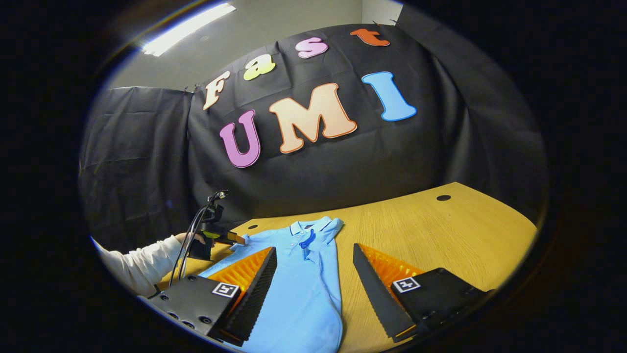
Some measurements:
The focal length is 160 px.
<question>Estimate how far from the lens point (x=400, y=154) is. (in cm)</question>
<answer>around 57.5 cm</answer>
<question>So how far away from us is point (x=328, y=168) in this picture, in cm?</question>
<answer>around 66.9 cm</answer>
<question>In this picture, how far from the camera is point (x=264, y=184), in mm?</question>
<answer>around 762 mm</answer>
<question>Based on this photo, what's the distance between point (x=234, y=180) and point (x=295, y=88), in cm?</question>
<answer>around 64.6 cm</answer>
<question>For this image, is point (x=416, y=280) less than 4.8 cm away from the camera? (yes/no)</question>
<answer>no</answer>
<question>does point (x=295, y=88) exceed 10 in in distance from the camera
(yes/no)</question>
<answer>yes</answer>
